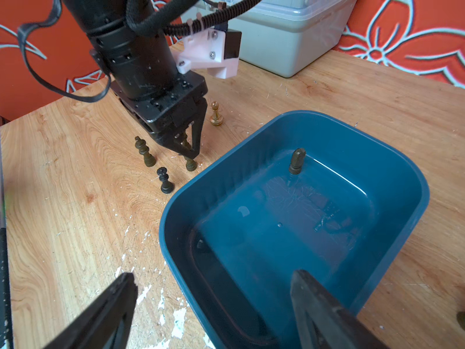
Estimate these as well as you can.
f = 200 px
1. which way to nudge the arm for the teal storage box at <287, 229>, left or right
Right
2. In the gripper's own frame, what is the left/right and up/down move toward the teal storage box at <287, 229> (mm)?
89 millimeters to the right; 79 millimeters down
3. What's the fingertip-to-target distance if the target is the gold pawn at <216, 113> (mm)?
Around 308 millimeters
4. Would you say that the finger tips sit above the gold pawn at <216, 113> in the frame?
No
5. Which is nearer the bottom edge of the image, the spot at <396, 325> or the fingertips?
The spot at <396, 325>
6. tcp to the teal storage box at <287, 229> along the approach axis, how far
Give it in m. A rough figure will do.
Around 0.12 meters
